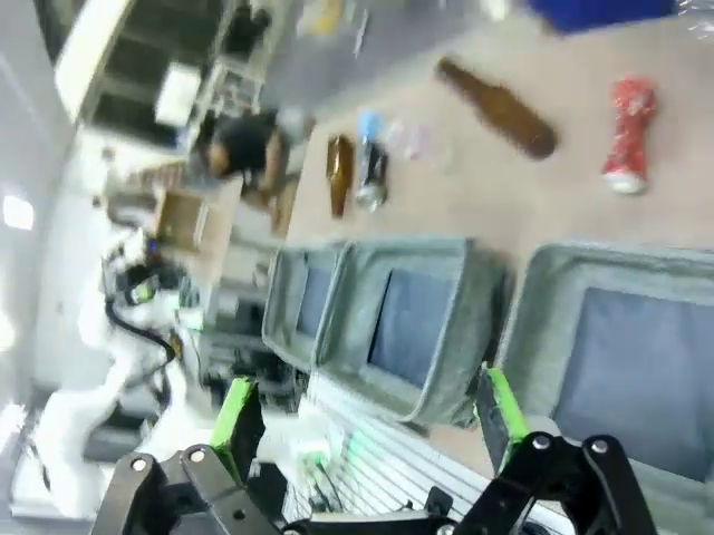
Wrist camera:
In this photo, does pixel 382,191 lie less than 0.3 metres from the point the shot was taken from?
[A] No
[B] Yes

[A]

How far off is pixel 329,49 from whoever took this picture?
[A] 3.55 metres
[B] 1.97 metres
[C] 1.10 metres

[A]

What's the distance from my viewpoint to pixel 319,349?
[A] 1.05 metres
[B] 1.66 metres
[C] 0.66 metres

[C]

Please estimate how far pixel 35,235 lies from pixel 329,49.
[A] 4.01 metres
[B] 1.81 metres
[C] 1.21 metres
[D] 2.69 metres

[A]

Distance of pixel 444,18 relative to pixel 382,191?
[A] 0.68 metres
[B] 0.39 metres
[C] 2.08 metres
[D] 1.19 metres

[C]

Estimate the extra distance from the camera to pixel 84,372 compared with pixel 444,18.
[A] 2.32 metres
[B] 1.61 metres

[A]

